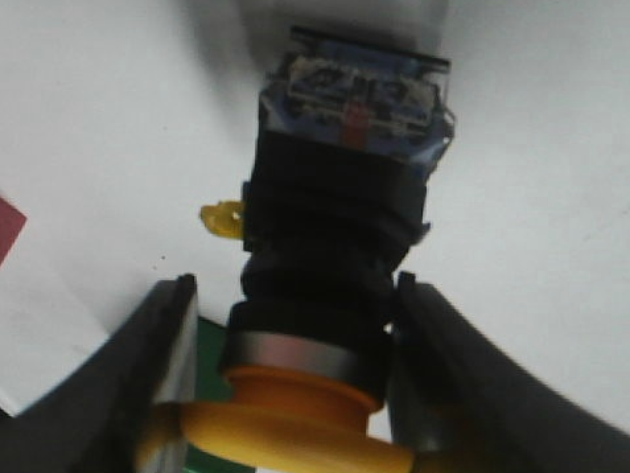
Point (363,189) or point (9,441), which one's closer? Answer: point (9,441)
is point (164,85) nearer to camera compared to point (625,317) Answer: Yes.
Estimate how far from the lens point (103,241) is. Measure in inches. Answer: 8.2
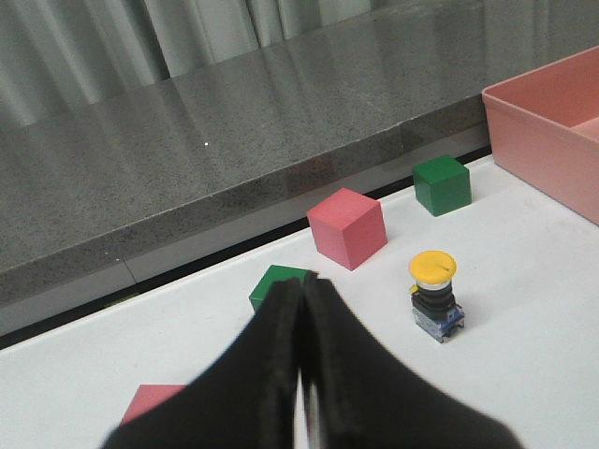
Point (510,194) or point (273,123), which one's closer? Answer: point (510,194)
is point (55,112) nearer to camera compared to point (326,392) Answer: No.
Estimate how far from the lens point (360,272) is. Measure in inches. Answer: 19.9
